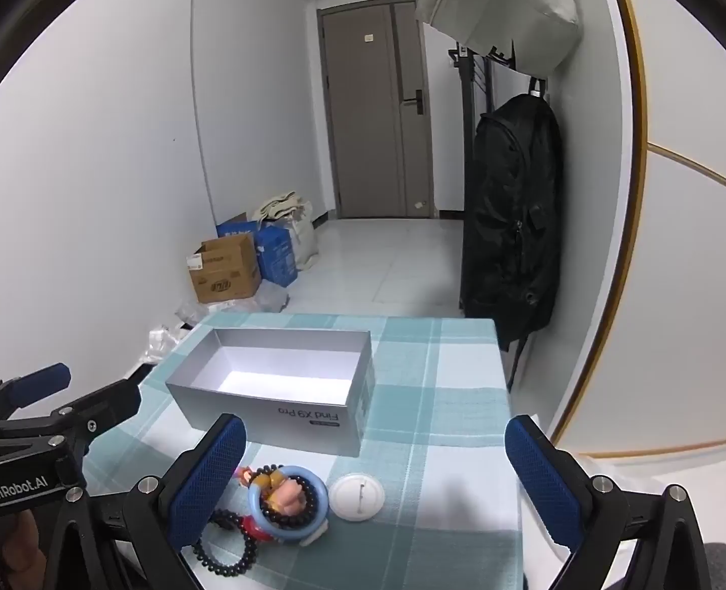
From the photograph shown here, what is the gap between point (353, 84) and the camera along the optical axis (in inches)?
83.13

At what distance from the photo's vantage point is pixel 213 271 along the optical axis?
113.7 cm

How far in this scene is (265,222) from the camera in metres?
1.52

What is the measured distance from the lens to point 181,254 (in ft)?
3.82

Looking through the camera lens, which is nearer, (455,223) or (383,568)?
(383,568)

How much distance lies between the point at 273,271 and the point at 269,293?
0.562 feet

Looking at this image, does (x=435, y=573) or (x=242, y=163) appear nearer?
(x=435, y=573)

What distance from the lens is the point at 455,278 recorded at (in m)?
1.46

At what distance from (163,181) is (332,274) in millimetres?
968

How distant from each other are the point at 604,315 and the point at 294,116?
2.28 m

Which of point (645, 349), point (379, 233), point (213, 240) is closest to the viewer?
point (645, 349)

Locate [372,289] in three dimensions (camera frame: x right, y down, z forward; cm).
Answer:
(4.4, -2.5, 143.3)

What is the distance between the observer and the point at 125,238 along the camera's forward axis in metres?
0.87

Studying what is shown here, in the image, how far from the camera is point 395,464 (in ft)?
0.72

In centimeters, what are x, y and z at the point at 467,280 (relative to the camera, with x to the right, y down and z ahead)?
(19.7, -3.0, 56.3)

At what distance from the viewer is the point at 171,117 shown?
0.96 m

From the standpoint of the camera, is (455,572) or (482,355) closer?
(455,572)

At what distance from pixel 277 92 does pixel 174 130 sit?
975 mm

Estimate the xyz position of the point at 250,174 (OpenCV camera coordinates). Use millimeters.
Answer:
(-637, -690, 1593)

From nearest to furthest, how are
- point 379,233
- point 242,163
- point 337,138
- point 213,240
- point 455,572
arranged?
point 455,572, point 213,240, point 242,163, point 379,233, point 337,138

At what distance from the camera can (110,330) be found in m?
0.82

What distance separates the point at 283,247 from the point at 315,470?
135.4 centimetres

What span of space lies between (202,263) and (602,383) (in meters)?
1.29
